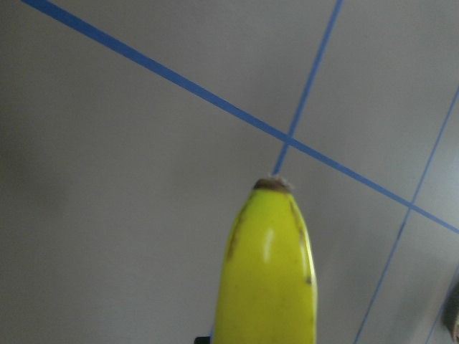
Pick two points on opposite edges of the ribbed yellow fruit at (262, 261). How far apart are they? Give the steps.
Real size: about 3.2 cm
Edge pixels: (224, 261), (312, 261)
Apparent size = 312 - 224 = 88 px
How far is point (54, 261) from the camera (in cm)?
31.6
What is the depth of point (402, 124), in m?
0.587
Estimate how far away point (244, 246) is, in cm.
11.3
